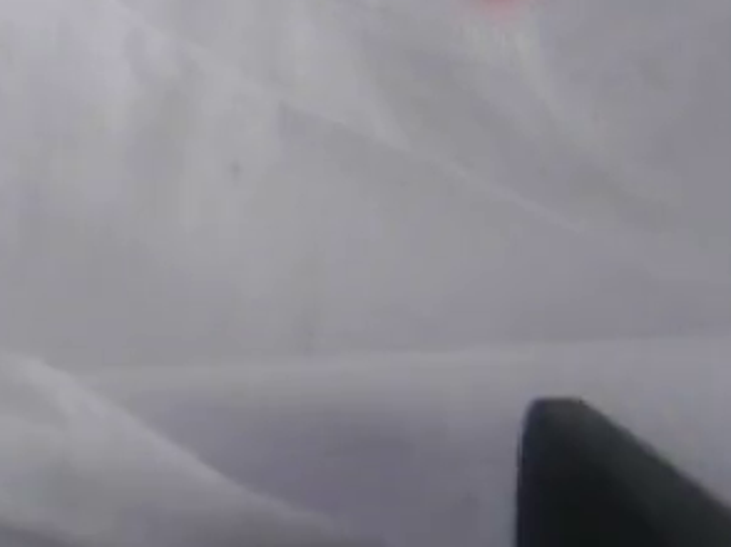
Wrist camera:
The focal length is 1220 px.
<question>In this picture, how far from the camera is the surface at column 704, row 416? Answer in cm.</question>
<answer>21.3cm</answer>
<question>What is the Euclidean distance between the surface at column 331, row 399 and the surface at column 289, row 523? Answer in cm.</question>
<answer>2.1cm</answer>
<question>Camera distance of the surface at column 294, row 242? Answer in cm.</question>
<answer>18.1cm</answer>
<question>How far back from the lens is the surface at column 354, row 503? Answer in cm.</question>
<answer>17.2cm</answer>
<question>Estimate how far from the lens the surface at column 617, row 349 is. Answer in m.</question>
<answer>0.208m</answer>
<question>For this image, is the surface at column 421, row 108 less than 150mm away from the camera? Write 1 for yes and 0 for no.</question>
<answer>0</answer>
